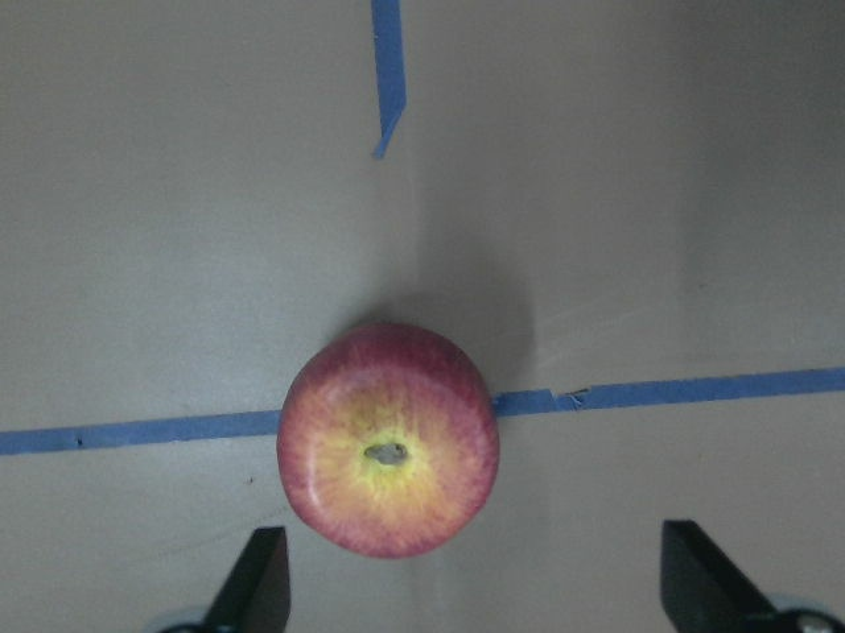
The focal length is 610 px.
**Describe the move, relative to the hand, that would put the fingertips at the apple near (390, 441).**
Left 22 millimeters, then up 18 millimeters, then forward 25 millimeters

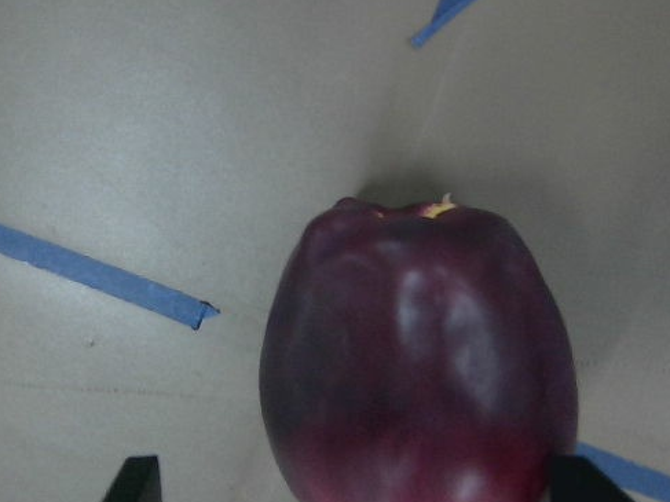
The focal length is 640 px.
**Describe the move, relative to the hand, that would put the fingertips at the maroon apple.**
Right 12 millimeters, then up 31 millimeters, then back 22 millimeters

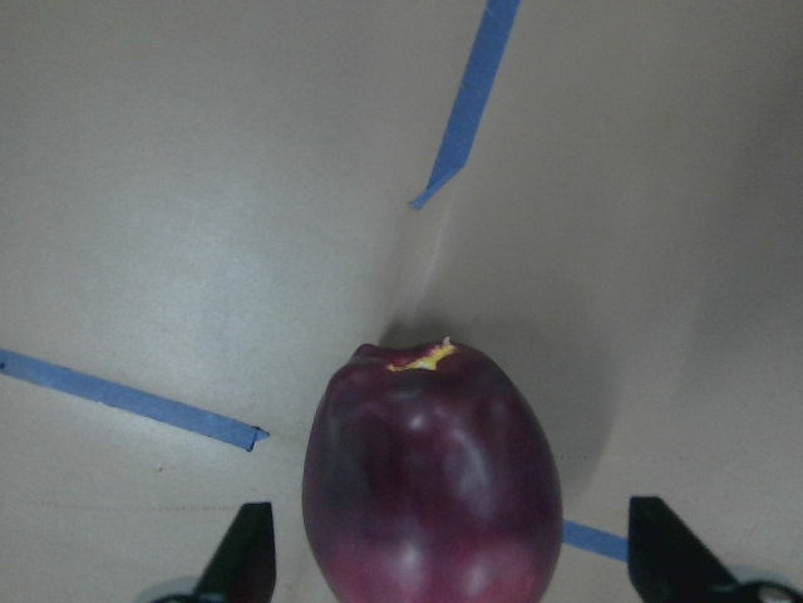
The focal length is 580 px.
**Describe the move, relative to the hand, that would put the fingertips at the apple.**
Left 4 millimeters, then up 10 millimeters, then back 5 millimeters

